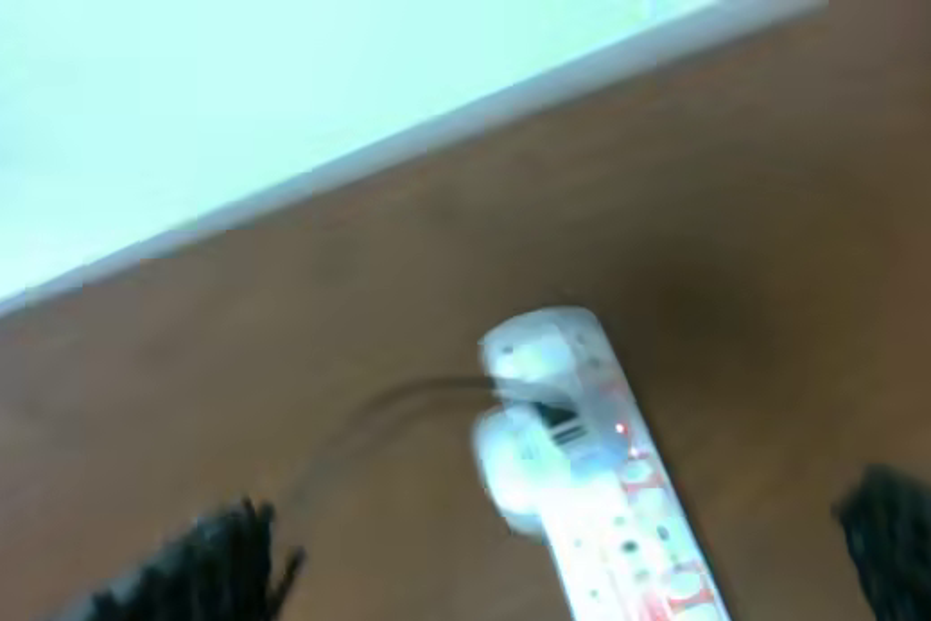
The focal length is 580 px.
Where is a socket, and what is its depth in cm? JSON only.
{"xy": [623, 523], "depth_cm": 27.8}
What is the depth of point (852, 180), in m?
0.360
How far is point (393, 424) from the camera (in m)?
0.354
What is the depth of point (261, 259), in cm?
43.6
